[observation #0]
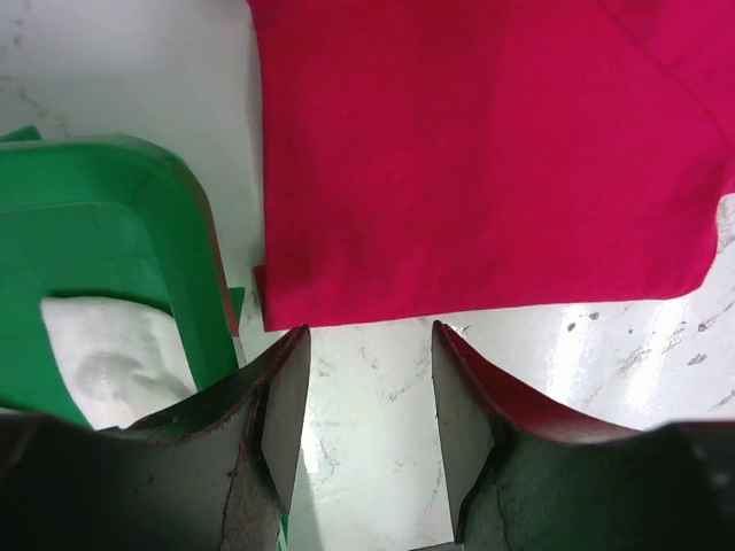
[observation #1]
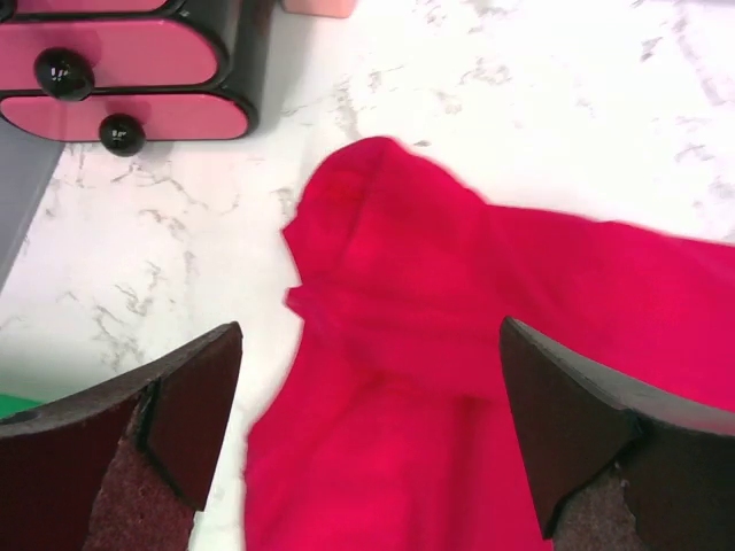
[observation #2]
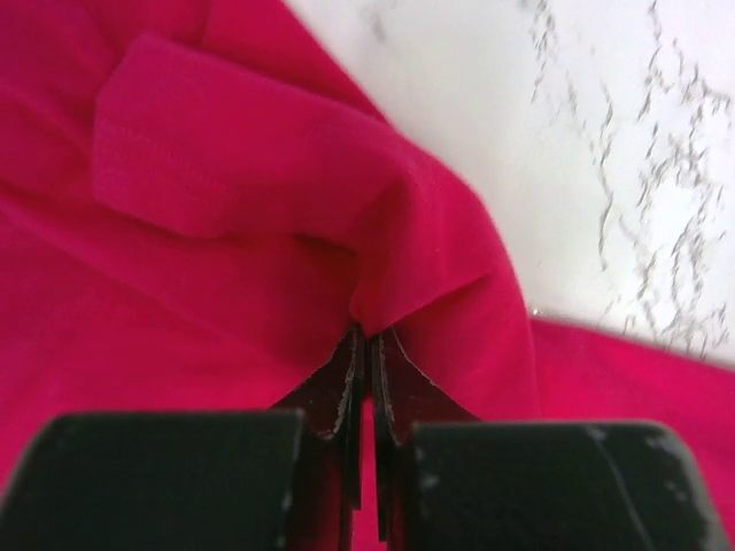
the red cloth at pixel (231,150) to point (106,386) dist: 89 mm
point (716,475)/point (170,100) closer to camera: Point (170,100)
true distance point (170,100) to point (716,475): 263 mm
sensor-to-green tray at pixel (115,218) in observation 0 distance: 148 mm
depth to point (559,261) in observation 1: 299 mm
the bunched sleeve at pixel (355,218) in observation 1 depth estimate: 316 mm
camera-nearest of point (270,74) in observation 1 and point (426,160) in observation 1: Point (426,160) in observation 1
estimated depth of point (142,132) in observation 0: 140 mm
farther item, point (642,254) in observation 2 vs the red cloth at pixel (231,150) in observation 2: Point (642,254) in observation 2
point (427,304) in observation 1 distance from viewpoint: 296 mm
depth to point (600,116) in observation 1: 348 mm
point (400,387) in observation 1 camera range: 294 mm
